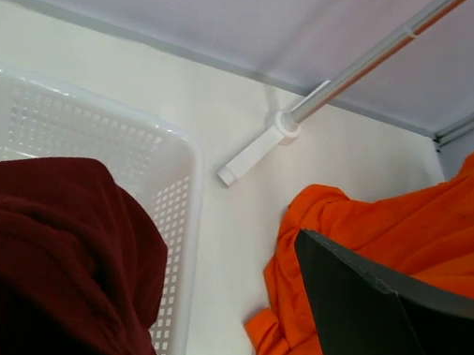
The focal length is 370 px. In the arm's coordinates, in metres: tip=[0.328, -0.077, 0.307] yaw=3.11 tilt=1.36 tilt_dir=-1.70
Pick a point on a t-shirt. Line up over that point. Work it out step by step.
T-shirt: pixel (28, 264)
Spot straight below the gripper: (80, 323)
Error right in the picture ~ -0.058 m
Error up in the picture ~ -0.022 m (measured parallel to the ground, though from here the point appears above the landing spot)
Picture right, in the arm's axes = (cos(yaw), sin(yaw)) = (cos(3.11), sin(3.11)) = (-1.000, 0.032)
Picture up, in the arm's axes = (-sin(yaw), cos(yaw)) = (-0.032, -1.000)
Move = error right * picture right + error up * picture up = -0.058 * (-1.000, 0.032) + (-0.022) * (-0.032, -1.000) = (0.059, 0.020) m
New position = tip + move = (0.328, -0.077) + (0.059, 0.020) = (0.387, -0.057) m
Distance to move = sqrt(0.059**2 + 0.020**2) = 0.062 m
Lined up already (within 0.02 m)? 0.062 >= 0.02, so no
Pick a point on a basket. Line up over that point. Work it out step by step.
Basket: pixel (66, 124)
Spot straight below the gripper: (80, 323)
Error right in the picture ~ -0.054 m
Error up in the picture ~ 0.199 m
Picture right, in the arm's axes = (cos(yaw), sin(yaw)) = (cos(3.11), sin(3.11)) = (-1.000, 0.032)
Picture up, in the arm's axes = (-sin(yaw), cos(yaw)) = (-0.032, -1.000)
Move = error right * picture right + error up * picture up = -0.054 * (-1.000, 0.032) + 0.199 * (-0.032, -1.000) = (0.048, -0.201) m
New position = tip + move = (0.328, -0.077) + (0.048, -0.201) = (0.376, -0.278) m
Distance to move = sqrt(0.048**2 + (-0.201)**2) = 0.207 m
Lined up already (within 0.02 m)? 0.207 >= 0.02, so no
